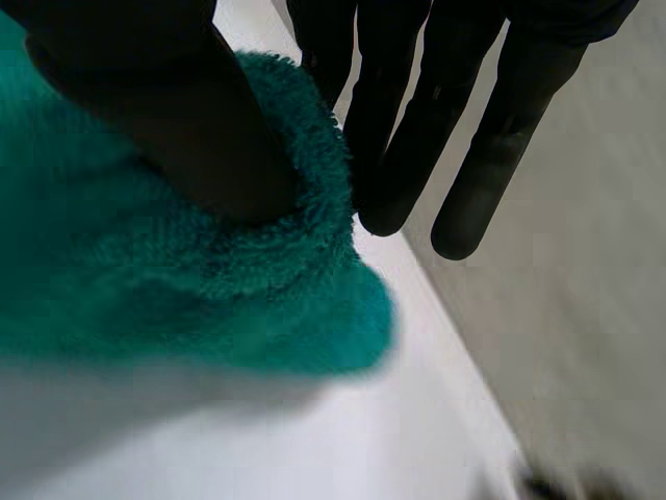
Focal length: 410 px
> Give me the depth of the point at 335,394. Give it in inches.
11.7
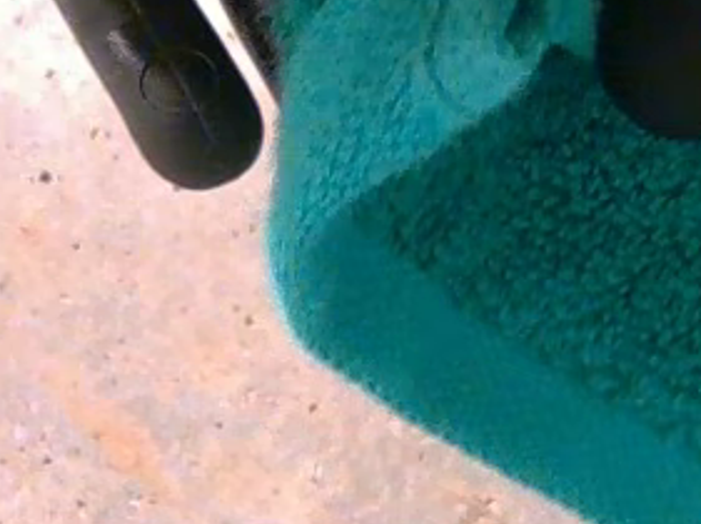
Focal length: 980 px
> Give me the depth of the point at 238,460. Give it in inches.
21.7
